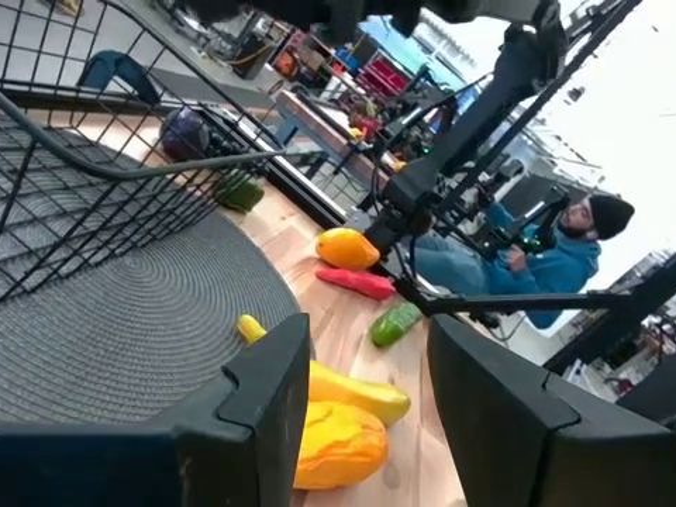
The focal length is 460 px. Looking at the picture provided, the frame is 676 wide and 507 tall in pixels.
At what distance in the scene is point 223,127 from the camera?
755 millimetres

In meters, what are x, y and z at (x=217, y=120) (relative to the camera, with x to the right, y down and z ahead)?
(-0.203, -0.225, 0.769)

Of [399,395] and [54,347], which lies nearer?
[54,347]

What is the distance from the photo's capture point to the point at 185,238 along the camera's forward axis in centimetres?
44.3

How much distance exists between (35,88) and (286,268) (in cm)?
31.5

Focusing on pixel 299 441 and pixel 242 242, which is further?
pixel 242 242

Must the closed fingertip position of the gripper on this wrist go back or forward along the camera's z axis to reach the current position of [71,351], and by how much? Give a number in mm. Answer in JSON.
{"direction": "forward", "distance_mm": 157}

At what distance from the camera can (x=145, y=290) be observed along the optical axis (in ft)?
1.143

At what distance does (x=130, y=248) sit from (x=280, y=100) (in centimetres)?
157.2

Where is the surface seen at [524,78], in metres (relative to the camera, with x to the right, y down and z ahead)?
(0.228, -0.214, 0.558)

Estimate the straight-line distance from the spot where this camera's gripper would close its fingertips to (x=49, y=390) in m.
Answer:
0.216

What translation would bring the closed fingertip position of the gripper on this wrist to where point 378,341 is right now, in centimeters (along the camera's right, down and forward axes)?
(3.9, 8.5, 43.6)

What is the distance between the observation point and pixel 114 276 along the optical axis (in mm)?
338

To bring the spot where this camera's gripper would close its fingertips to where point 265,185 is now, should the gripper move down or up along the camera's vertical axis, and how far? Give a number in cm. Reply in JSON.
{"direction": "up", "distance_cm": 13.0}

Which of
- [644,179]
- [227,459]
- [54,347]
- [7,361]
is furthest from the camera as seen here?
[644,179]

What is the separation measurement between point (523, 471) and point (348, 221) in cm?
74.0

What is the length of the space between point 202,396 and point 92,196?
38.5 cm

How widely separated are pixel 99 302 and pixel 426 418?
0.346m

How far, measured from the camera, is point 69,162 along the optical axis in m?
0.182

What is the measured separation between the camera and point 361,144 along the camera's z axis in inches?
69.71

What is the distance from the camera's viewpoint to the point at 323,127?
5.857ft

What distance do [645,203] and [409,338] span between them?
13.809 ft

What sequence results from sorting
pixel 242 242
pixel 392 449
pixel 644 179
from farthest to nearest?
pixel 644 179 > pixel 242 242 > pixel 392 449

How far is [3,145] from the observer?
366 mm

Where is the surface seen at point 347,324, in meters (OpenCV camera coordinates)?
(0.011, 0.084, 0.542)

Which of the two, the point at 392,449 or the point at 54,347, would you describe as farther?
the point at 392,449

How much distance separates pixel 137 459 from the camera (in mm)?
34
